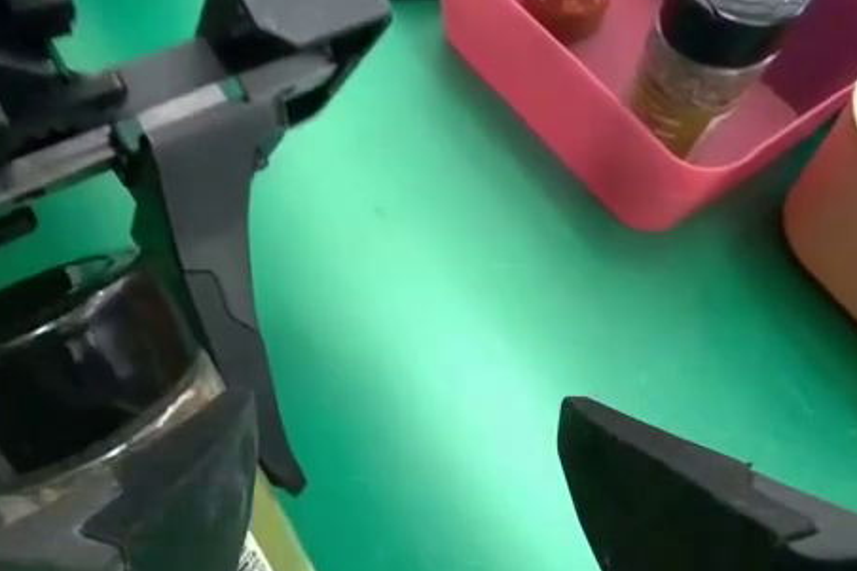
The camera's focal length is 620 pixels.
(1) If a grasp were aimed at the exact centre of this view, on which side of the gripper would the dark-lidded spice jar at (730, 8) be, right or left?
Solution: right
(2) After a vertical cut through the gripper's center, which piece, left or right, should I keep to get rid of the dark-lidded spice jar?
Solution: left
